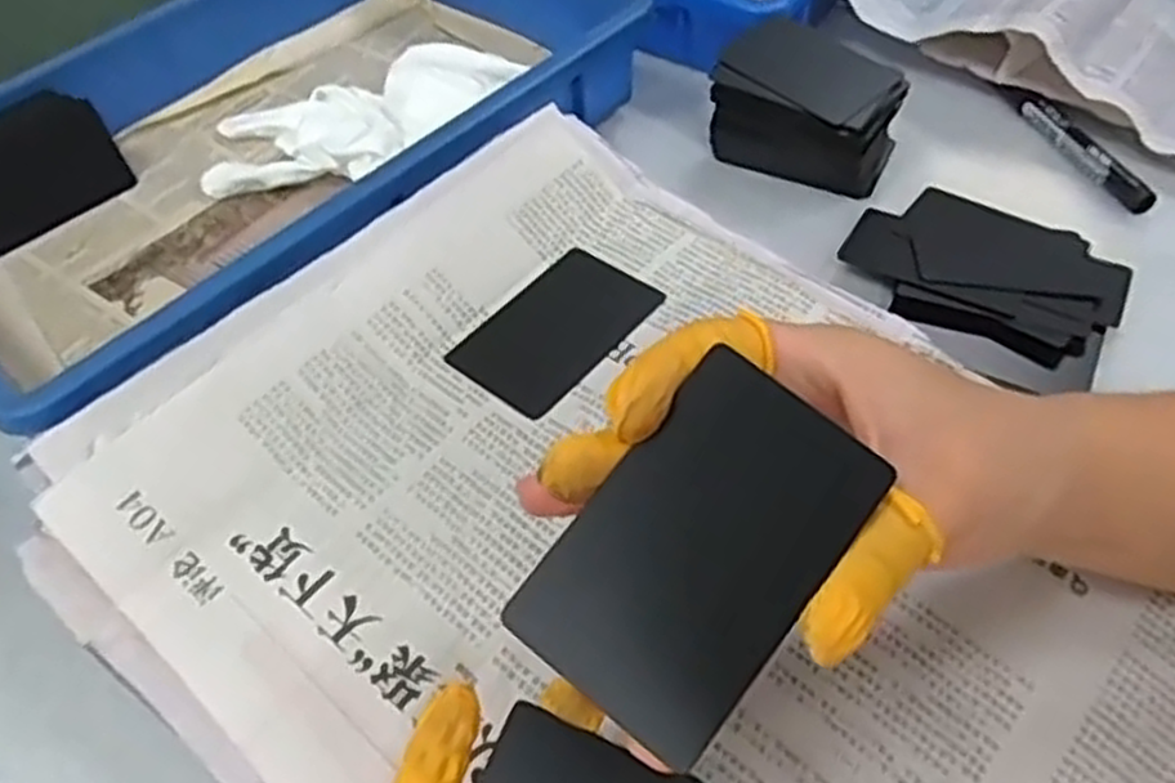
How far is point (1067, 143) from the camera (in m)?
0.514
